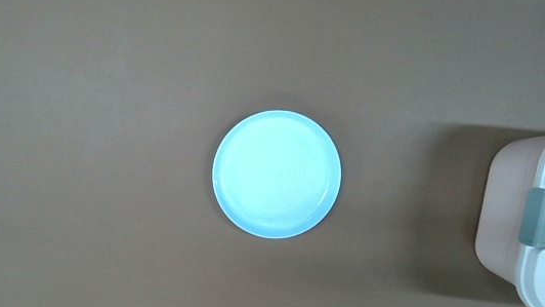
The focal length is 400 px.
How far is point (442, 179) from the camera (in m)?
0.58
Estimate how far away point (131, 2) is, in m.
0.57
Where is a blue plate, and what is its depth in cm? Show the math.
Position in the image: (277, 175)
Edges: (212, 174), (341, 174)
Size in pixels = 341 - 212 = 129 px
True size ≈ 18.7 cm
Distance from the camera = focal length · true size / size in pixels = 400 · 18.7 / 129 = 58.0 cm
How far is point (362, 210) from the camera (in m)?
0.60
